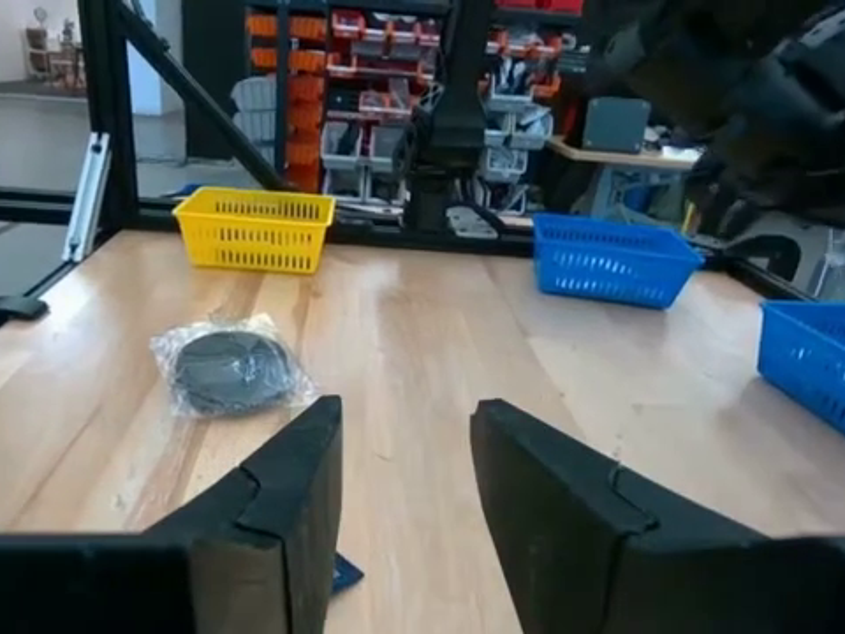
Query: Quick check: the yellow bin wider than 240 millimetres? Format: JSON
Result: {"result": false}
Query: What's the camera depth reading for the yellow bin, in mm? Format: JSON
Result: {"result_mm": 559}
